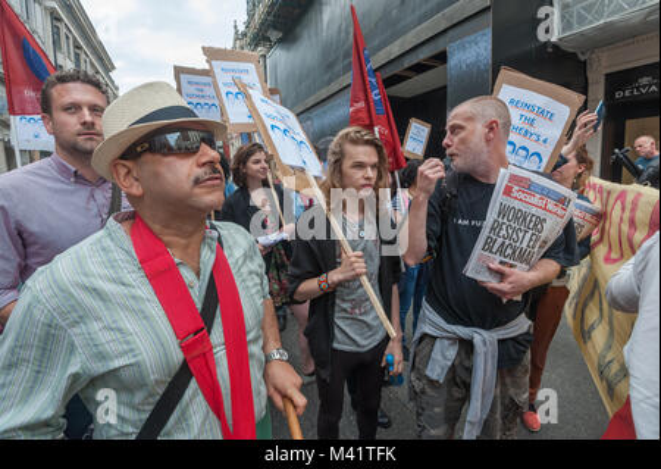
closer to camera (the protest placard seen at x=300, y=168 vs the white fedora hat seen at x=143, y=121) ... The white fedora hat
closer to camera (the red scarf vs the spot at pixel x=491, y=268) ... The red scarf
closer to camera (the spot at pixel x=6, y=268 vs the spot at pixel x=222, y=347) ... The spot at pixel x=222, y=347
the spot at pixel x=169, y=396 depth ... 83.0 centimetres
